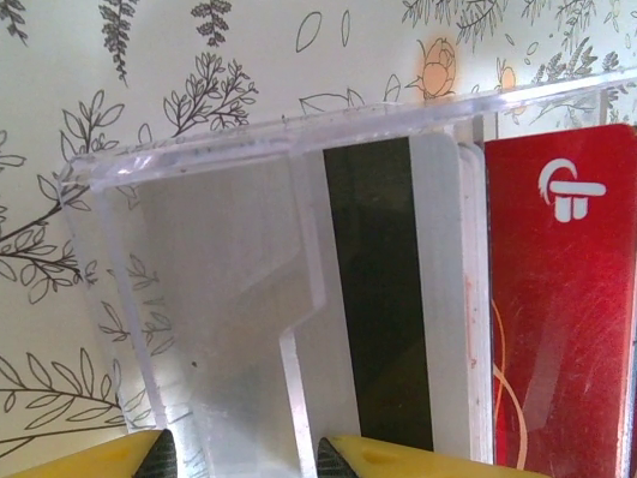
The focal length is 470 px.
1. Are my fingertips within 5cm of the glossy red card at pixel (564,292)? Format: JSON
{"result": false}
